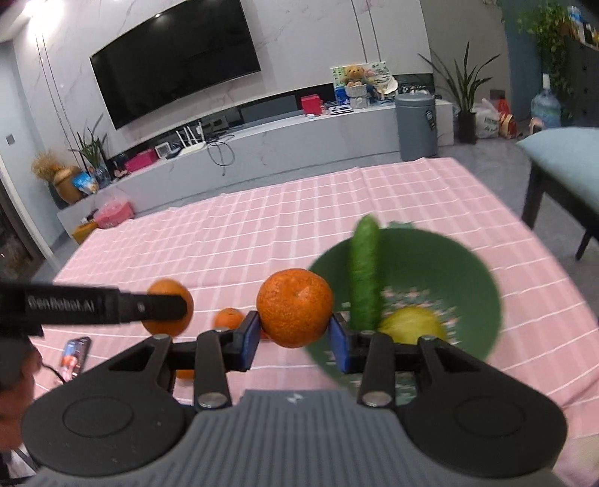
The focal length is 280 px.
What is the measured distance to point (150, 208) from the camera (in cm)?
196.2

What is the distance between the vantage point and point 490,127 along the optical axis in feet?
5.135

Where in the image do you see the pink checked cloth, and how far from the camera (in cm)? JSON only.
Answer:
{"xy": [261, 232], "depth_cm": 51.7}

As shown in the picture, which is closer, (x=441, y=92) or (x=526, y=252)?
(x=526, y=252)

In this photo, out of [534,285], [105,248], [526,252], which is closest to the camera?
[534,285]

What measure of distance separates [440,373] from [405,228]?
0.838ft

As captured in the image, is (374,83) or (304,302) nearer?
(304,302)

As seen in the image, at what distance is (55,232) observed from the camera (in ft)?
6.787

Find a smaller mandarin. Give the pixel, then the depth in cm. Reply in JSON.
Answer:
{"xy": [228, 318], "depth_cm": 32.0}

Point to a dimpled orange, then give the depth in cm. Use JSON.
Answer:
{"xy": [294, 306], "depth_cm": 13.0}

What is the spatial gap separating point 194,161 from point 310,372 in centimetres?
178.1

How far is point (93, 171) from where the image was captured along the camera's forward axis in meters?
1.899

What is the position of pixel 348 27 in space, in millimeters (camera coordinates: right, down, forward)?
(348, -1484, 1390)

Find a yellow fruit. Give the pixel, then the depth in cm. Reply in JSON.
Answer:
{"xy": [411, 324], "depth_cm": 22.6}

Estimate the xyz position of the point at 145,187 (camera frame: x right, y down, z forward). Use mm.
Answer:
(-1129, -490, 1853)

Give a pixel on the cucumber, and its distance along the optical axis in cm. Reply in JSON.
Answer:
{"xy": [364, 275], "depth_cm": 27.0}

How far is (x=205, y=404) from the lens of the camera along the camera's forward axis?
0.176 ft

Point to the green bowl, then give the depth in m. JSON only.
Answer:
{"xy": [471, 277], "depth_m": 0.246}

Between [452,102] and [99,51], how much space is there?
2.639 meters

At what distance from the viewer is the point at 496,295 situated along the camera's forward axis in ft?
0.661

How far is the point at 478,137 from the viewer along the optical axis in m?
1.631

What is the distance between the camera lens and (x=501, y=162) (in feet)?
4.474

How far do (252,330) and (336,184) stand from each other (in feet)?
1.713
